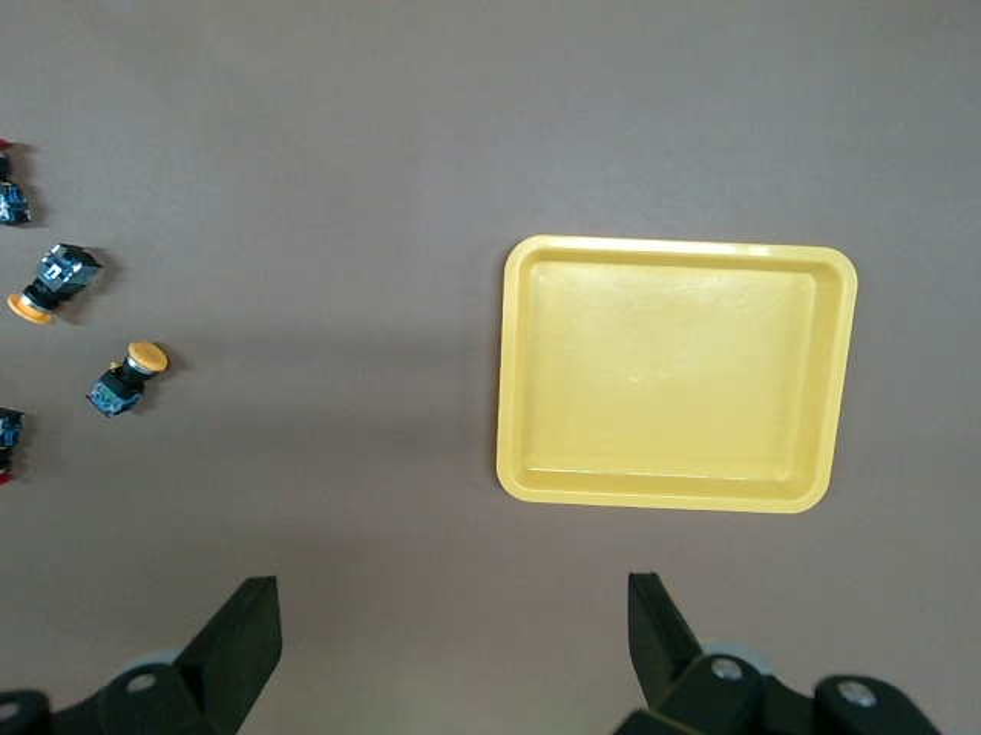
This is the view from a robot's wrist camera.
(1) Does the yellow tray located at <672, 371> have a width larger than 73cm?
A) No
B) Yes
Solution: A)
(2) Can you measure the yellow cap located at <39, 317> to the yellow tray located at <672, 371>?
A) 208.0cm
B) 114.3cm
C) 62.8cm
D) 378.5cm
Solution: C)
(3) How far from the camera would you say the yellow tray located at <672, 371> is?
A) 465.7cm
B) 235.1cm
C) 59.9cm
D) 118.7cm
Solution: C)
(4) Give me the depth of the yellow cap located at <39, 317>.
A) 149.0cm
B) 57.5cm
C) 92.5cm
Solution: B)
